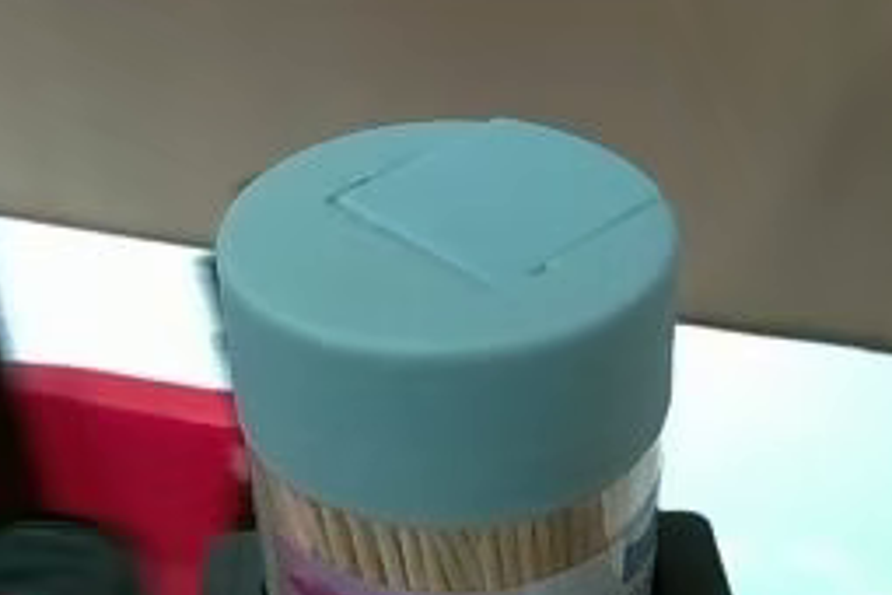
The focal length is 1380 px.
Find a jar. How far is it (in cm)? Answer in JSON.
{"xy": [446, 292], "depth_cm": 11.8}
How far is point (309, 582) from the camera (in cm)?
13.0
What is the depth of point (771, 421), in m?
0.506
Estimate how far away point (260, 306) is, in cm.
11.8
